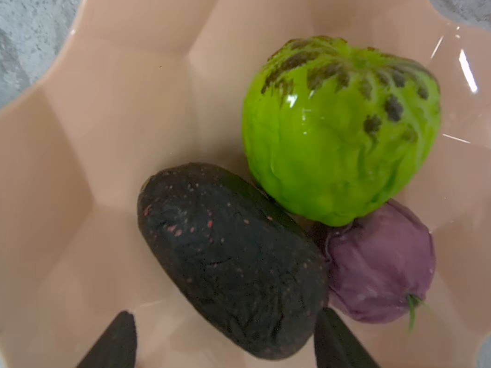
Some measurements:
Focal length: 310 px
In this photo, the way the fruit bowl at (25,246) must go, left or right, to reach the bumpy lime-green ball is right.
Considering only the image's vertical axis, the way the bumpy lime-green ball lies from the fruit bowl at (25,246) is up.
